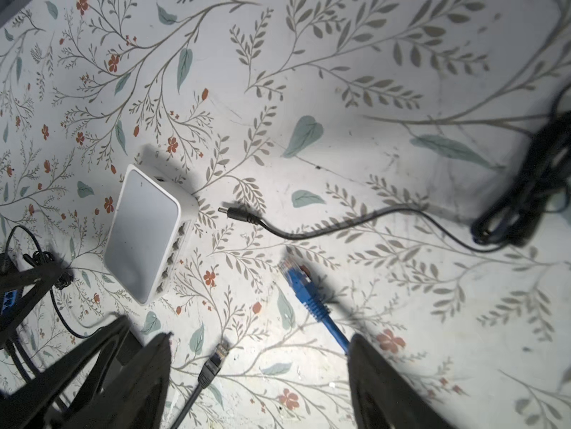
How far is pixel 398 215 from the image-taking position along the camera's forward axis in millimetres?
151

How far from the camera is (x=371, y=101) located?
0.487ft

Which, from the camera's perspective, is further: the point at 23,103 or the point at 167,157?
the point at 23,103

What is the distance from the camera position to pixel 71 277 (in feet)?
0.910

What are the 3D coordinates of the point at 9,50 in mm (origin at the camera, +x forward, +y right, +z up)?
(276, -368, 206)

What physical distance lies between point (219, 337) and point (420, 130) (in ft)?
0.675

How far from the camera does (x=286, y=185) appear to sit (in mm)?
171

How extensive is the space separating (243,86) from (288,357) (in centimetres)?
19.3

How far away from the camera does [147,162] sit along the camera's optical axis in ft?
0.701

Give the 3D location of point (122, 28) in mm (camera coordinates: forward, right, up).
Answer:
(206, -153, 164)

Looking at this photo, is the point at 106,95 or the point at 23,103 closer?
the point at 106,95

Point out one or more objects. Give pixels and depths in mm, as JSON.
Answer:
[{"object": "white switch", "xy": [147, 230], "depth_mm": 193}, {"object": "black network plug", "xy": [215, 362], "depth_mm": 201}, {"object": "black barrel plug", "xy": [238, 215], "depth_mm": 179}, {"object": "bench", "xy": [429, 315], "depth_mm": 151}]

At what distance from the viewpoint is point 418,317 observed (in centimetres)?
15.3

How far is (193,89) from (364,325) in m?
0.208

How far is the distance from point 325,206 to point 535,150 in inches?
3.90

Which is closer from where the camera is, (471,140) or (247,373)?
(471,140)

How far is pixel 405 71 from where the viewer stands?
5.56 inches

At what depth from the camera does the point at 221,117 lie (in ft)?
0.598
